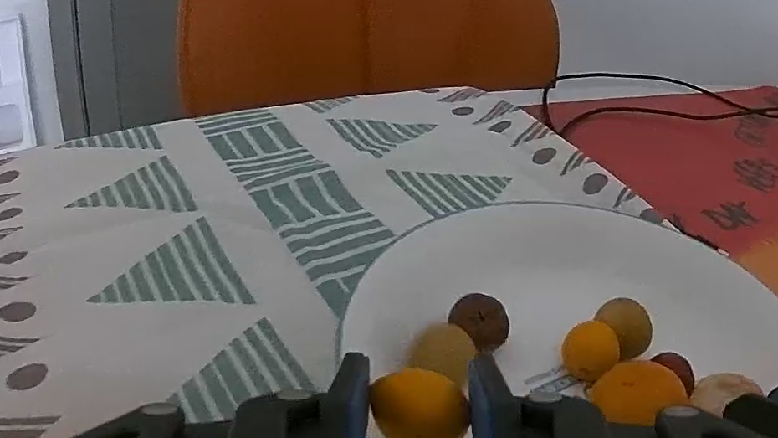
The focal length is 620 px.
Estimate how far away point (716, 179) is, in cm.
46.5
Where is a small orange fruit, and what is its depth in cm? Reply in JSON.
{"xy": [593, 344], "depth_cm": 24.9}
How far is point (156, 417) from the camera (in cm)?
9.0
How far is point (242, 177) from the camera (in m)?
0.364
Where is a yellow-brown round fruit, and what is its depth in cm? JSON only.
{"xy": [421, 413], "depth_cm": 12.5}
